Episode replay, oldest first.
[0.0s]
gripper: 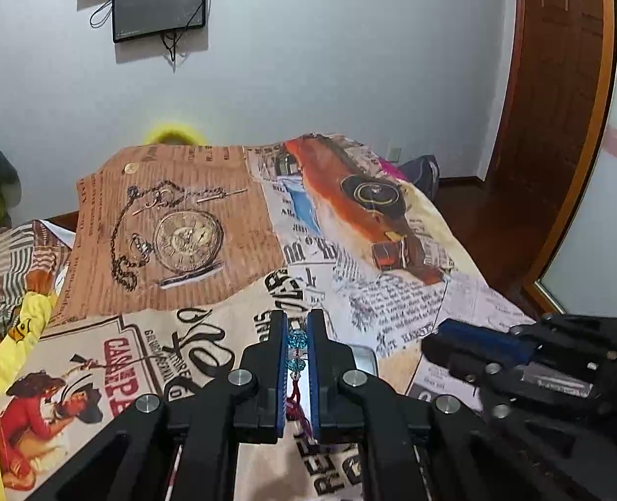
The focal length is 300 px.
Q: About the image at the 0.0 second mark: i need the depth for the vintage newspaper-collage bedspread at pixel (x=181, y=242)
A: 49.4 centimetres
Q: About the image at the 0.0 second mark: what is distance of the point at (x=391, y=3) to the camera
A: 107.7 centimetres
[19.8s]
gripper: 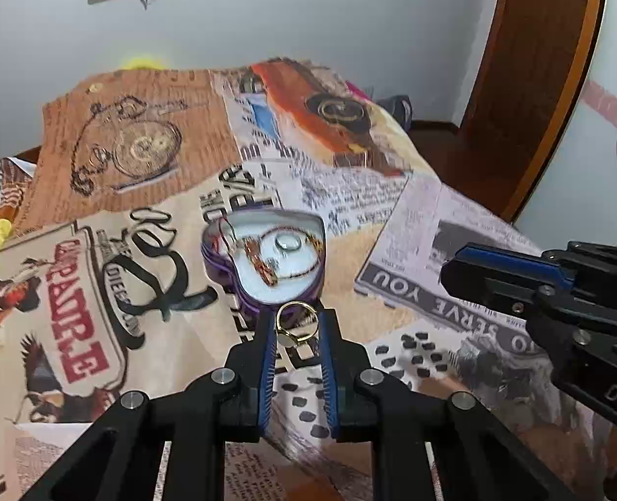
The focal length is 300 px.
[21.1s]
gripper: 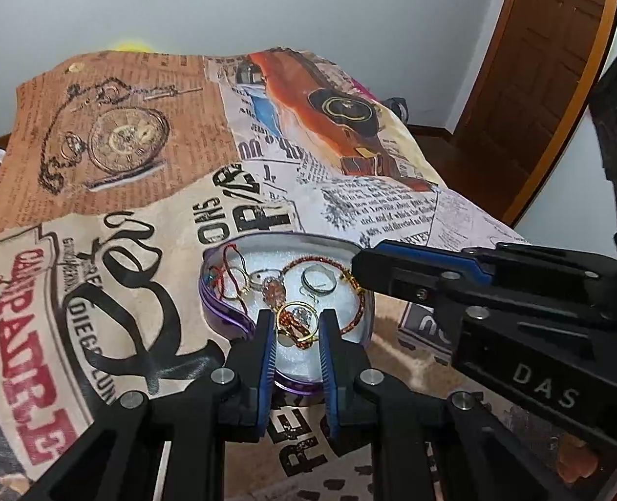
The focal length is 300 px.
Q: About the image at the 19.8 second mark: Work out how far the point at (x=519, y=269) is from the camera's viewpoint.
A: 10.5 centimetres
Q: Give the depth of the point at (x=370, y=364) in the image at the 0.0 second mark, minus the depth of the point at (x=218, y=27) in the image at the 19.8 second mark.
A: -75.1 centimetres
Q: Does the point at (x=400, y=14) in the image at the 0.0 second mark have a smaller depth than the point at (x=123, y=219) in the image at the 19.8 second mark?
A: no
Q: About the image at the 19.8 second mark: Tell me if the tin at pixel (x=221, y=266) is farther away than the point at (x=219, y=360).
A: yes
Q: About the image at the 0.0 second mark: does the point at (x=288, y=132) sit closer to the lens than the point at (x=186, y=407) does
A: no
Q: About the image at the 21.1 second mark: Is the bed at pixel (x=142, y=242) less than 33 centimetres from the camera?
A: yes
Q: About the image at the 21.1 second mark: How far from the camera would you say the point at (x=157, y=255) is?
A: 20.1 centimetres
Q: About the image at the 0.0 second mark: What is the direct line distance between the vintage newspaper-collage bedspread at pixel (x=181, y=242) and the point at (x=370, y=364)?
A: 38.5 centimetres
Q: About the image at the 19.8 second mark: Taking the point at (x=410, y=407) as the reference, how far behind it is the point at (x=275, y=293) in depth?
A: 13.5 centimetres
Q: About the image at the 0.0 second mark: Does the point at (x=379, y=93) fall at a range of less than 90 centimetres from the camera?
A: no
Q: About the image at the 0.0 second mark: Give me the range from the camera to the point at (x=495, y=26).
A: 125.2 centimetres
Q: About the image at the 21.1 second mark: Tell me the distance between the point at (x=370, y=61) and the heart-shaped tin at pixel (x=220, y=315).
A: 164.4 centimetres
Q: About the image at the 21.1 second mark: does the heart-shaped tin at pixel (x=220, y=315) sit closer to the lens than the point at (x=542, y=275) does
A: no
